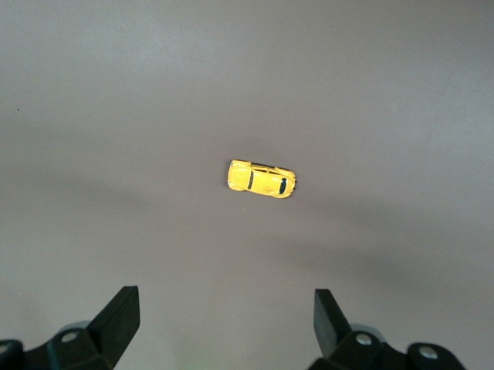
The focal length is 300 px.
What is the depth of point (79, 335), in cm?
10.7
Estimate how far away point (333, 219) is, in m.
0.493
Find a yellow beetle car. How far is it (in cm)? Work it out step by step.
Pixel: (261, 178)
Edge pixels: (228, 173), (295, 185)
Size in the image = √((295 - 228)² + (185 - 173)²) = 68 px
Physical size ≈ 10.6 cm
Depth = focal length × physical size / size in the image = 300 × 10.6 / 68 = 46.8 cm
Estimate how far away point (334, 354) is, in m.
0.100
